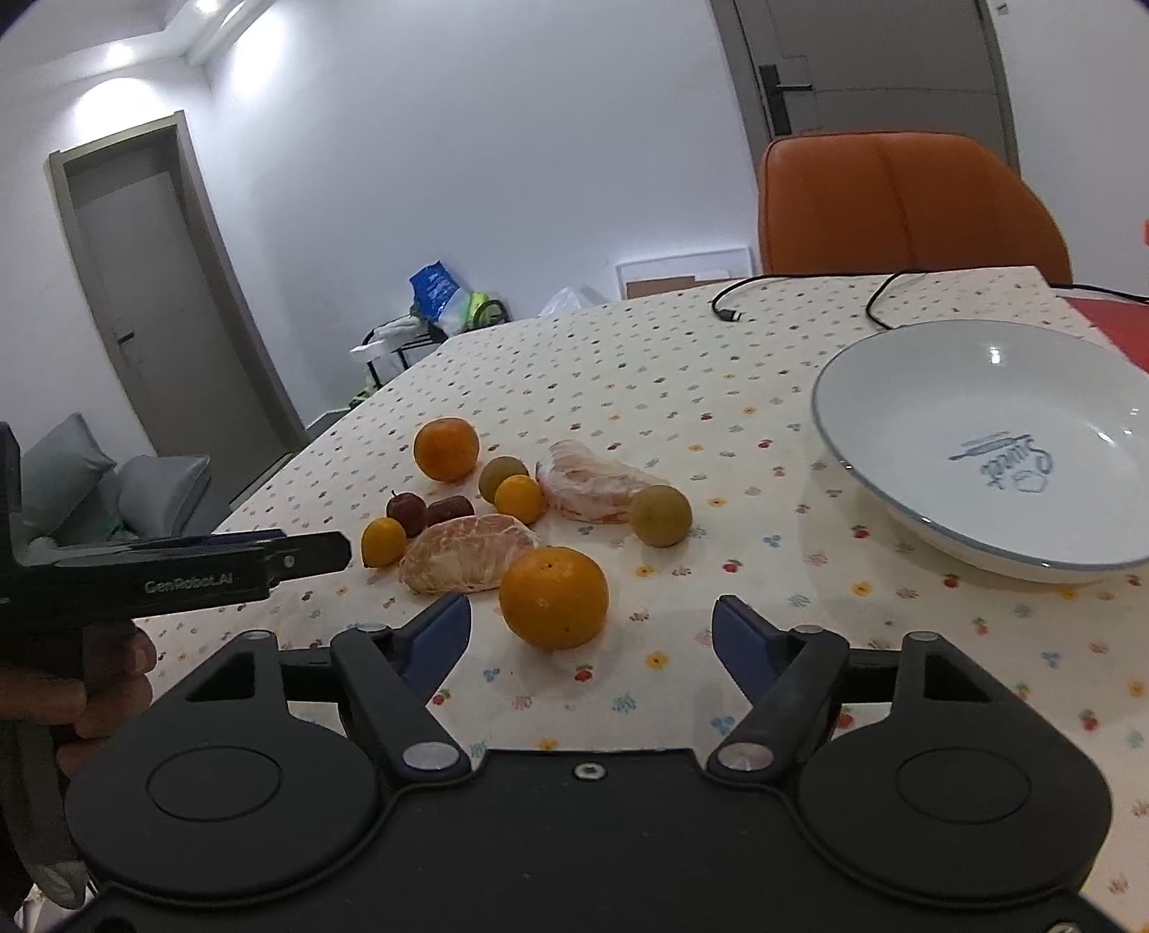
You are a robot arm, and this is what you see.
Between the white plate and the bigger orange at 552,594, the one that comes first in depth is the bigger orange.
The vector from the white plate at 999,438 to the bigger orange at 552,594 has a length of 0.228 m.
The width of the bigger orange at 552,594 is 0.040 m.
